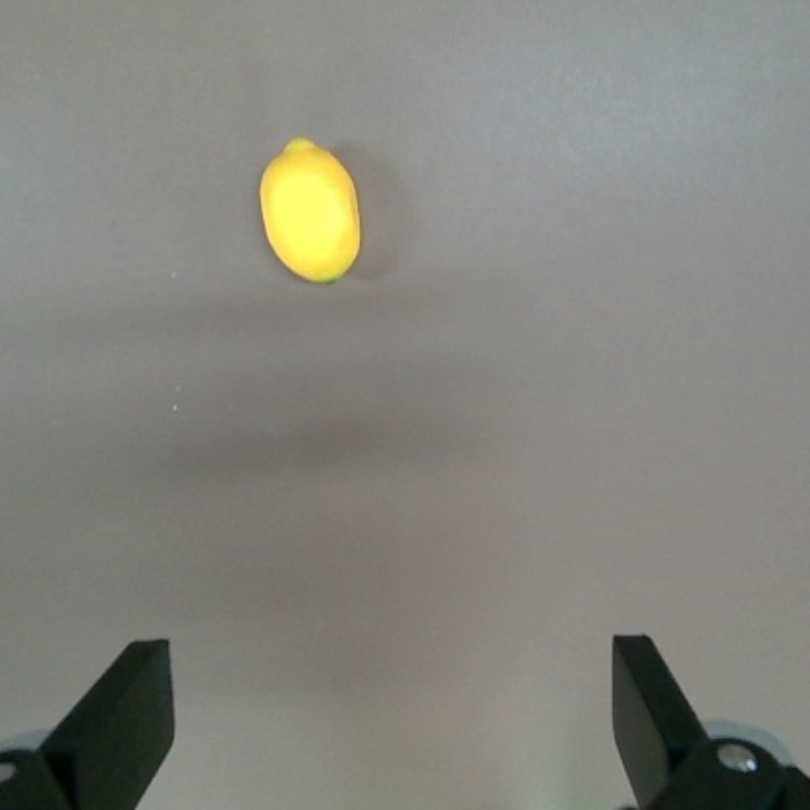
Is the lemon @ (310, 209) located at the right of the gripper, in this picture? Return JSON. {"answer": false}
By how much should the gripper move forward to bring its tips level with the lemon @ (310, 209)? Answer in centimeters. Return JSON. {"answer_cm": 31.4}
